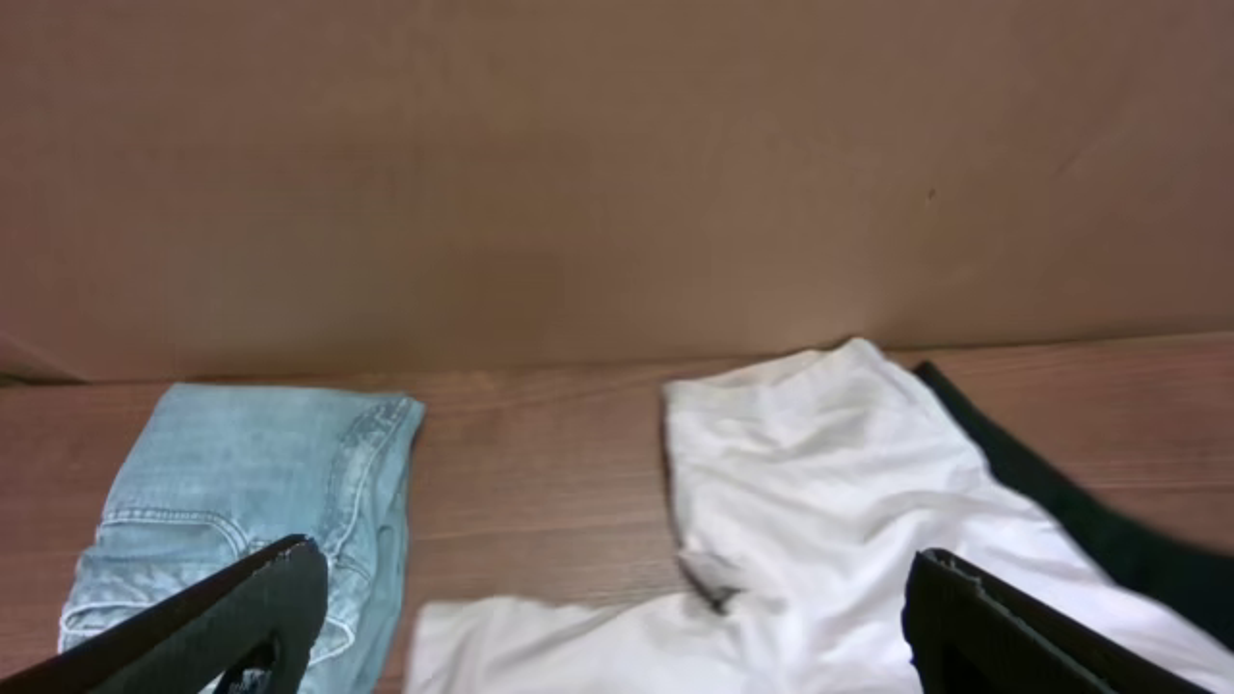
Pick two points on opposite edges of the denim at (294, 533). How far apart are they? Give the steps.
Actual size ≈ 22.4 cm
Edges: (106, 501), (405, 553)
Size in the image = √((405 - 106)² + (553 - 501)²) = 303 px
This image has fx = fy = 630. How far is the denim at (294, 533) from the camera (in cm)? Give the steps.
Distance from the camera = focal length · actual size / size in the image = 630 · 22.4 / 303 = 46.6 cm
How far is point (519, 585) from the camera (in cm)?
51.9
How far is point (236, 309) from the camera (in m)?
0.492
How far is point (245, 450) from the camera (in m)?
0.506
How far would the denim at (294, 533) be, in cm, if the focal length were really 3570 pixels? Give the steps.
Distance from the camera = focal length · actual size / size in the image = 3570 · 22.4 / 303 = 263.9 cm
